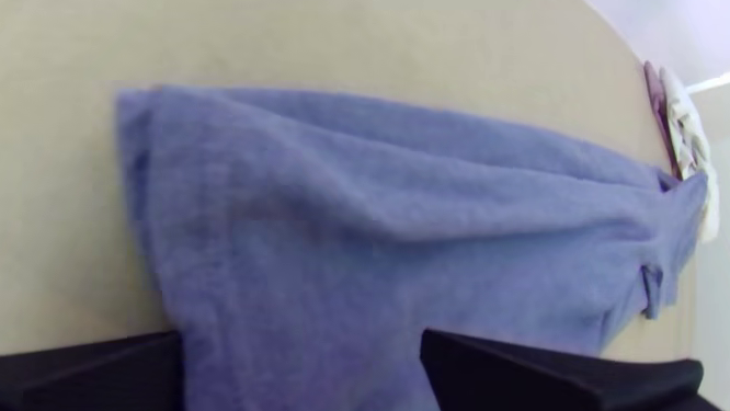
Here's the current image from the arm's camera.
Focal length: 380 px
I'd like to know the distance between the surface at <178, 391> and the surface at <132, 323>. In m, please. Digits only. 0.028
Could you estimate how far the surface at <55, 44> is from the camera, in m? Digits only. 0.091
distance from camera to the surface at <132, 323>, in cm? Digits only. 9.5
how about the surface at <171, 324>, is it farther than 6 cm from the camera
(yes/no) Yes.
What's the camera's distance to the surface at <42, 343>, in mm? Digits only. 77
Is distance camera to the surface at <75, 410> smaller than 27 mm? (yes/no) No.
